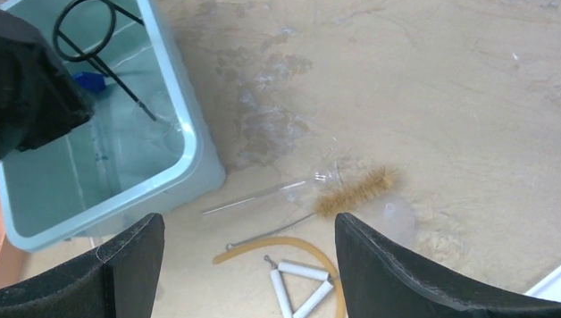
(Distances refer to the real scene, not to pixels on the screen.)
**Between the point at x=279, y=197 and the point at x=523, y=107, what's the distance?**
11 inches or so.

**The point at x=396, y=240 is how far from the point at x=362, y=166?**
About 3 inches.

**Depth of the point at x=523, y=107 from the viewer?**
It's 17 inches away.

